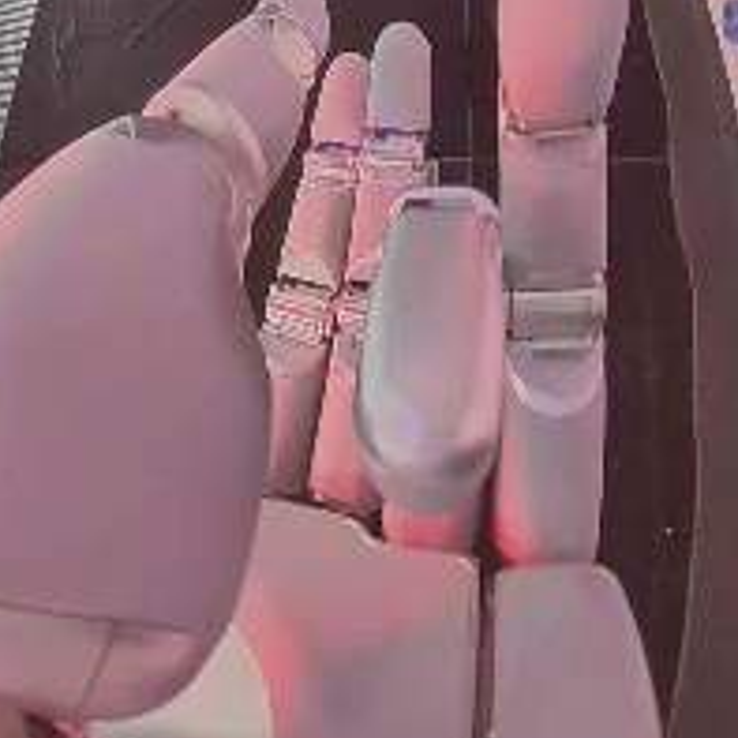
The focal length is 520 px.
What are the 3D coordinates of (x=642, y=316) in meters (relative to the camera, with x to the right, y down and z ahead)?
(0.414, -0.041, 0.744)

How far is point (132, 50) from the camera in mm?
852

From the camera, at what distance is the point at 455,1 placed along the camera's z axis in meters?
0.763

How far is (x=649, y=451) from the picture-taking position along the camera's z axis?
0.708 m

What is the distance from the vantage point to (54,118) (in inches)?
33.93

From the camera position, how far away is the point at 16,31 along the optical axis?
96.9 centimetres

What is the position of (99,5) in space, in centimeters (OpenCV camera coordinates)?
(-57.9, -63.8, 88.9)

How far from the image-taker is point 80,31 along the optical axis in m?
0.885

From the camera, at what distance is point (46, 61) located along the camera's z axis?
2.926ft

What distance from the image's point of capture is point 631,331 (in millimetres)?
742

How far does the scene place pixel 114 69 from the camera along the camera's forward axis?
854 mm
